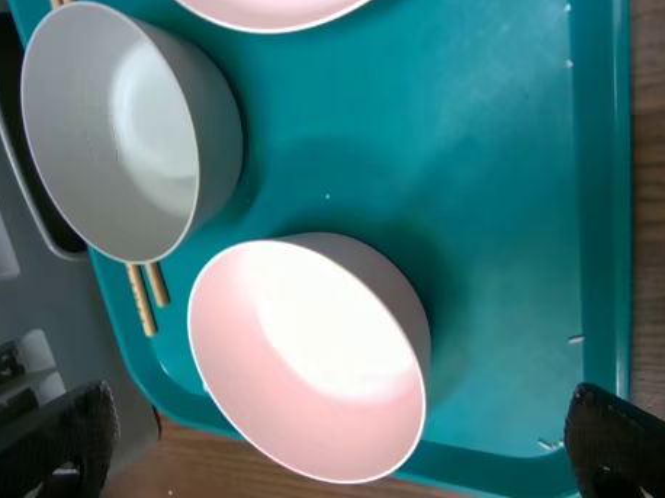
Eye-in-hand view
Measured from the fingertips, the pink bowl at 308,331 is 16.1 centimeters away.
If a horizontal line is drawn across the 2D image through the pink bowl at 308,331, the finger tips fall below it.
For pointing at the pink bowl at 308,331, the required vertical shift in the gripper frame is down.
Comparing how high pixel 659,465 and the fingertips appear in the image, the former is lower.
